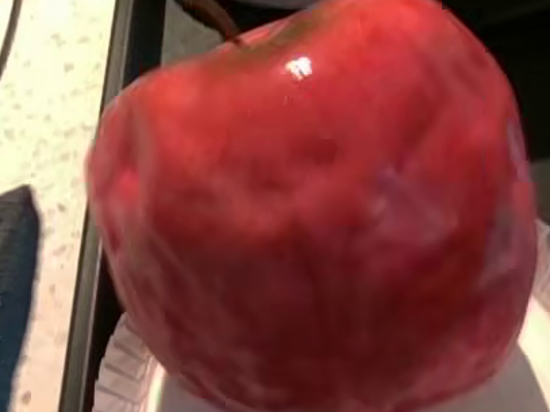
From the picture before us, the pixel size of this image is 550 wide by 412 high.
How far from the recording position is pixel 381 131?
120 mm

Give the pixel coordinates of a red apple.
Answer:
(315, 211)

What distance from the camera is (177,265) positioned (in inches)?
5.00

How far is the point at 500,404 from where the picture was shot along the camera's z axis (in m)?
0.187

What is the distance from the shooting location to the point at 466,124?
12.6 cm

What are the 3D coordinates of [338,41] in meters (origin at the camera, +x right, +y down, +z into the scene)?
(0.009, -0.023, 0.126)

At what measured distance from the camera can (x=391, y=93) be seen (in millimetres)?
122

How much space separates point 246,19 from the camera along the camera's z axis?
283 mm

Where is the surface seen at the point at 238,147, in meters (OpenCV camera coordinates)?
(-0.005, -0.008, 0.121)

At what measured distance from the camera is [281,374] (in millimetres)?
131

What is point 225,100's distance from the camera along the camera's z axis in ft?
0.407
